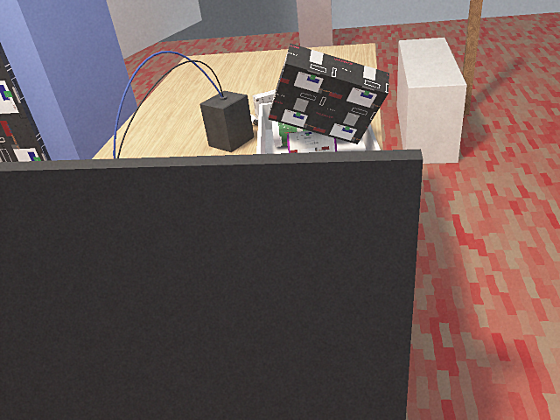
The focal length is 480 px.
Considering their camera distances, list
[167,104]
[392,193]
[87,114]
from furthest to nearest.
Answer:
[87,114]
[167,104]
[392,193]

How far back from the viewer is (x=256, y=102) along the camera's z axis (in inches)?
52.64

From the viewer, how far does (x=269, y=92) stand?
4.444ft

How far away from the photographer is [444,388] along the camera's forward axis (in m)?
1.599

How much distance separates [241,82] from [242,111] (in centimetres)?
46.2

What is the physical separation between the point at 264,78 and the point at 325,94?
0.722 meters

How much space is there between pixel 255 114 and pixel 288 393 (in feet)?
2.879

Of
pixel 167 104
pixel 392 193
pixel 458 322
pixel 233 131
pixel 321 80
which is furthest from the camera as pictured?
pixel 458 322

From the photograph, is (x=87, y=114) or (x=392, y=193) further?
(x=87, y=114)

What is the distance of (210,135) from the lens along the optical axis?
124.3cm

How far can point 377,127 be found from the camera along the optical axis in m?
1.258

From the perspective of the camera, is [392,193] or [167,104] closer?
[392,193]

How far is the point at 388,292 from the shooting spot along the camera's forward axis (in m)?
0.542

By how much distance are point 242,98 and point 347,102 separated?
1.060 feet

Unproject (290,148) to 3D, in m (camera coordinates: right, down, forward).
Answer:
(0.023, -0.139, 1.092)

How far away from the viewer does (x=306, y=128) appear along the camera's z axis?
42.24 inches

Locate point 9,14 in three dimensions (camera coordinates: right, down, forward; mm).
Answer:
(-898, -648, 1608)

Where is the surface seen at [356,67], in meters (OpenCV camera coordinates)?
(0.153, -0.283, 0.967)

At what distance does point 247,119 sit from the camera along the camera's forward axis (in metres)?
1.242

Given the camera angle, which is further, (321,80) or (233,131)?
(233,131)

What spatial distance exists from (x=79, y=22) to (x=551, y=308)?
2.131 meters

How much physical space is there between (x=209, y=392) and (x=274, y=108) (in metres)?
0.592

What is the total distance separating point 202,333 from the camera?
62.9 cm
